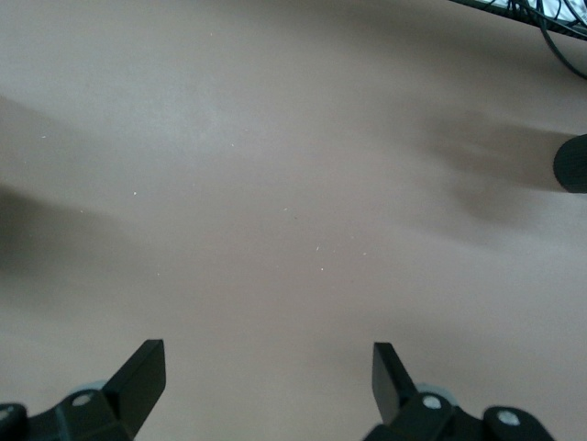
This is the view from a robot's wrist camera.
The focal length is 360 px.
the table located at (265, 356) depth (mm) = 633
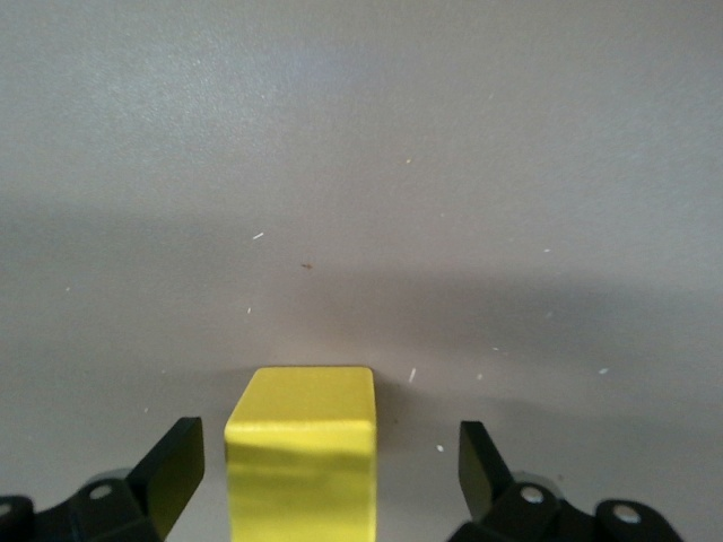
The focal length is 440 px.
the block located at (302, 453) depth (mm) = 142
